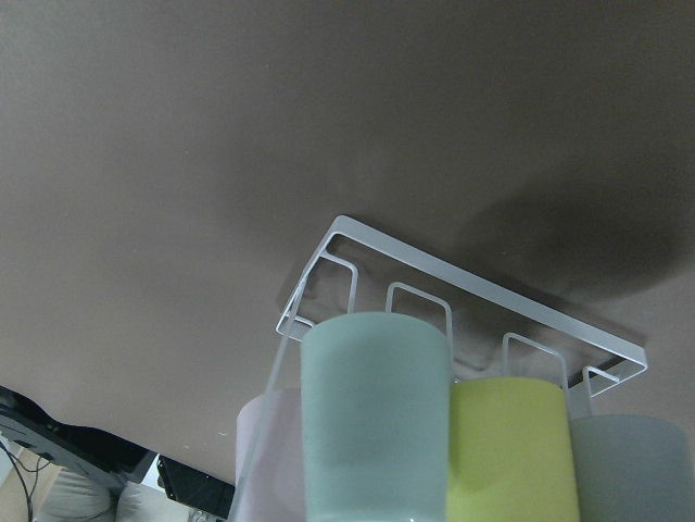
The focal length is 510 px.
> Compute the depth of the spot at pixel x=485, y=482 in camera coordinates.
232 mm
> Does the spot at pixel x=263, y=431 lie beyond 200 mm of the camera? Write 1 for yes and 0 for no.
1
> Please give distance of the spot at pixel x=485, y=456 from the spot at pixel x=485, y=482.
11 mm
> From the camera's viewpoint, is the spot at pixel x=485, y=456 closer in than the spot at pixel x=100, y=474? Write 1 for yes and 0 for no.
1
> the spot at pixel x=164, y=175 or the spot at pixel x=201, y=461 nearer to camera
the spot at pixel x=164, y=175
